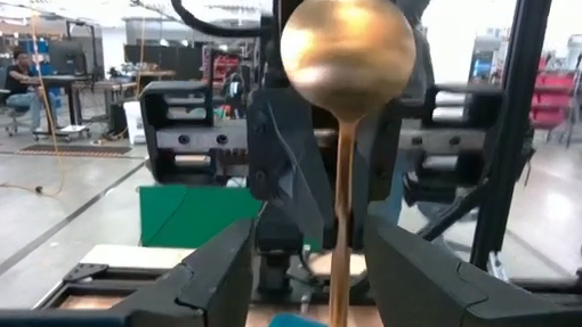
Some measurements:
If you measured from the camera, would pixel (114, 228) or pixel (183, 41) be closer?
Pixel (114, 228)

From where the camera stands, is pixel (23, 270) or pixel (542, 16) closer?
Pixel (542, 16)

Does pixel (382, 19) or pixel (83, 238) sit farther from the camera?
Pixel (83, 238)

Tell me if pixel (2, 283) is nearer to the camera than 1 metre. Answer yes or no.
No

